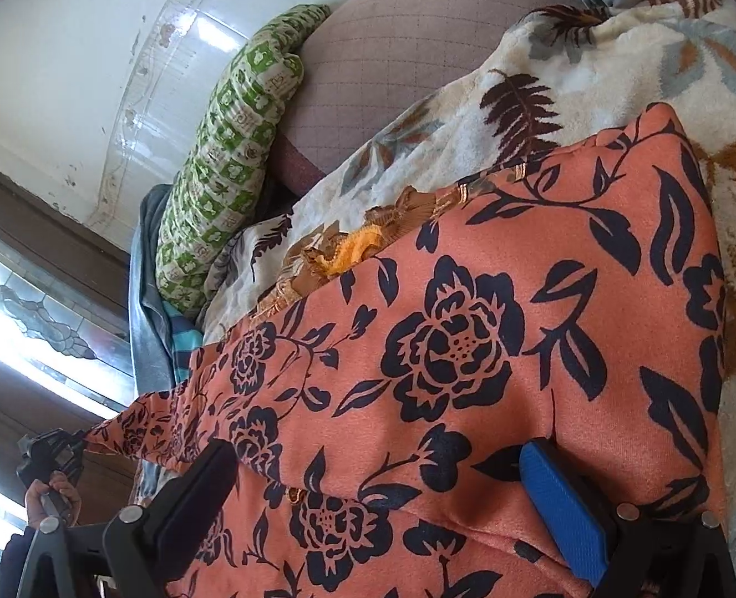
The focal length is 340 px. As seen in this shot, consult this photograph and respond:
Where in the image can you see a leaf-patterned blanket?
(646, 60)

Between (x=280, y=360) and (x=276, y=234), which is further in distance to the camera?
(x=276, y=234)

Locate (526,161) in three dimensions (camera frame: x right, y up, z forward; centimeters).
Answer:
(8.9, 8.2, 17.0)

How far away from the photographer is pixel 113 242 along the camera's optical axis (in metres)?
1.064

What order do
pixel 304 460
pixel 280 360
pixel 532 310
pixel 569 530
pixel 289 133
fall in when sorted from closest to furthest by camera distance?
pixel 569 530, pixel 532 310, pixel 304 460, pixel 280 360, pixel 289 133

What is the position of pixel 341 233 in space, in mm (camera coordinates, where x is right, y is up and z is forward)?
(-24, 60, 306)

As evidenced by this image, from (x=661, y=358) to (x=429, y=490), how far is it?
91mm

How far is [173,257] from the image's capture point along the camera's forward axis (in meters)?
0.552

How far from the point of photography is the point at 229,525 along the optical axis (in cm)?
20.9

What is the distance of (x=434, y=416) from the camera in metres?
0.129

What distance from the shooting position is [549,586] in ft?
0.212

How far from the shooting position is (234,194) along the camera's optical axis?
49.0cm

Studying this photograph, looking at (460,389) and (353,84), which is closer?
(460,389)

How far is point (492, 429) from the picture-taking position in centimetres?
10.9

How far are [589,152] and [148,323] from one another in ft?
2.302

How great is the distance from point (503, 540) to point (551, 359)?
2.53 inches

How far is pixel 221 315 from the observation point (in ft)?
1.741

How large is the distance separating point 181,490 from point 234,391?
220 millimetres
